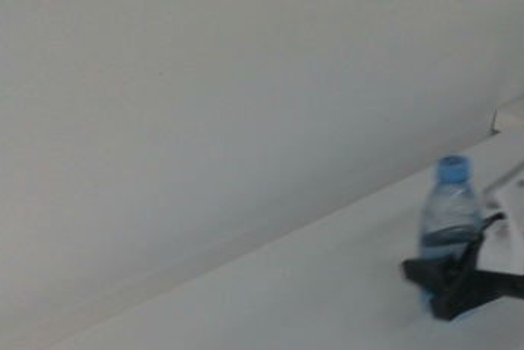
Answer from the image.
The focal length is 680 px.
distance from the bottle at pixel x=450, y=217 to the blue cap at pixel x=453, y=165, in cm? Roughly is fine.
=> The distance is about 5 centimeters.
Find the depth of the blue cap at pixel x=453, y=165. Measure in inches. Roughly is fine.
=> Close to 25 inches.
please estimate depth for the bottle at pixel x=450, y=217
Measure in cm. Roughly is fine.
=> 64 centimeters from the camera.
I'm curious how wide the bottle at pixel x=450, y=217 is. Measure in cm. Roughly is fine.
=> 5 centimeters or so.
